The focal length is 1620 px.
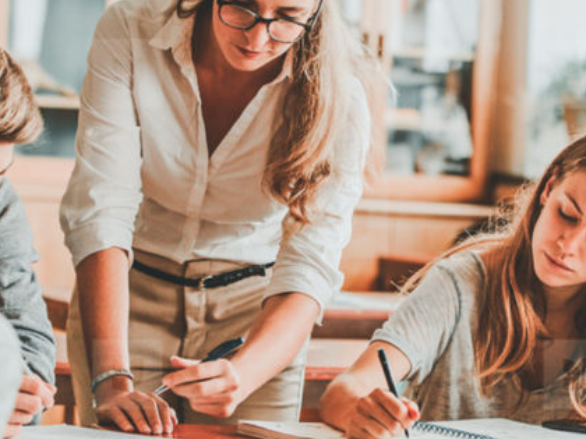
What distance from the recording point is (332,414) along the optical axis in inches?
87.8

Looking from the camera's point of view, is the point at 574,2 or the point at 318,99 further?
the point at 574,2

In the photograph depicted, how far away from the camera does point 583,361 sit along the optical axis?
2.50 meters

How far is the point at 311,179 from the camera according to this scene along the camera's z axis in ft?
7.90

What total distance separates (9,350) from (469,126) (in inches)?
190

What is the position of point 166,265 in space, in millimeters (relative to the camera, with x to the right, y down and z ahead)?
(-195, 71, 2517)

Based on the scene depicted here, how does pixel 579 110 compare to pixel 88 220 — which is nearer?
pixel 88 220

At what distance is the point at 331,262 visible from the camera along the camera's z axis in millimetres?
2410

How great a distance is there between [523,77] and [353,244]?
0.95 m

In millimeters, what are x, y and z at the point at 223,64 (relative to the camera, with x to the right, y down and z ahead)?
(-105, -235, 2467)

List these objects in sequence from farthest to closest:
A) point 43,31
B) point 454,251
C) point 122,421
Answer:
point 43,31 → point 454,251 → point 122,421

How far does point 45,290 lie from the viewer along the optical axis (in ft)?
14.2

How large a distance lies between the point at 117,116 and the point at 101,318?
0.32 meters

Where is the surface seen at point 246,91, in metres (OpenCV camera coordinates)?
(-0.07, -0.20, 2.47)

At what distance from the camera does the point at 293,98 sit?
7.93 feet

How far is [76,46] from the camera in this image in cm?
555

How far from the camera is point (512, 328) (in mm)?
2424

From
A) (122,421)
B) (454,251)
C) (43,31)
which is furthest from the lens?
(43,31)

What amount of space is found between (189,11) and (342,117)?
0.28 meters

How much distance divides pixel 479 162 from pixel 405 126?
32 cm

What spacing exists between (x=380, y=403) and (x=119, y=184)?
1.80ft

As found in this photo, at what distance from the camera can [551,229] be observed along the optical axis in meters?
2.41
